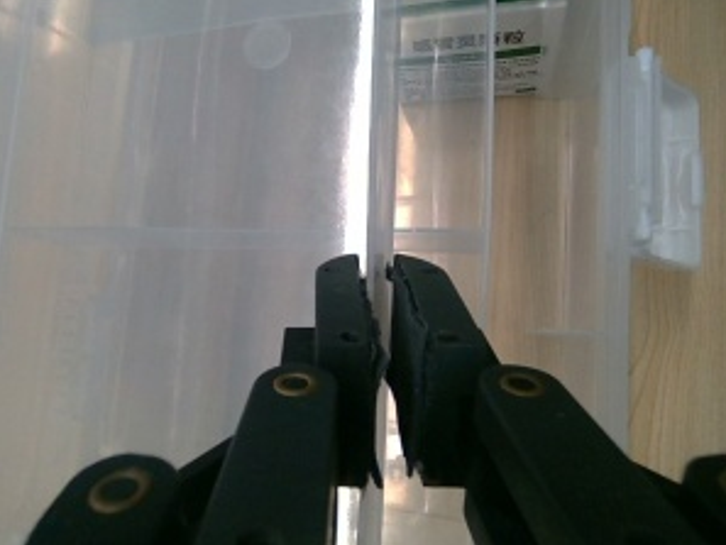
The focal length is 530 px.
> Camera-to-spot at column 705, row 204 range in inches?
From the lens, the spot at column 705, row 204 is about 10.0 inches away.
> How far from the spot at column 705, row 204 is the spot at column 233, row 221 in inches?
Measured point to point, the spot at column 233, row 221 and the spot at column 705, row 204 are 8.3 inches apart.
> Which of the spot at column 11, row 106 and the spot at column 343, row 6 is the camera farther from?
Given the spot at column 11, row 106 and the spot at column 343, row 6, the farther one from the lens is the spot at column 11, row 106.
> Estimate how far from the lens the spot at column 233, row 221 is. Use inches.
In this image, the depth of the spot at column 233, row 221 is roughly 7.6 inches.
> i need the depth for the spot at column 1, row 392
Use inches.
The spot at column 1, row 392 has a depth from the camera of 8.4 inches.
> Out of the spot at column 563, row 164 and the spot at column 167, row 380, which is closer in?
Out of the spot at column 563, row 164 and the spot at column 167, row 380, closest to the camera is the spot at column 167, row 380.
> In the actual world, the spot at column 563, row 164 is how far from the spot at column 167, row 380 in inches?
A string stretched from the spot at column 563, row 164 to the spot at column 167, row 380 would measure 8.3 inches.
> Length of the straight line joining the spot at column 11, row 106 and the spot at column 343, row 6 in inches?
In the real scene, the spot at column 11, row 106 and the spot at column 343, row 6 are separated by 6.2 inches, point to point.
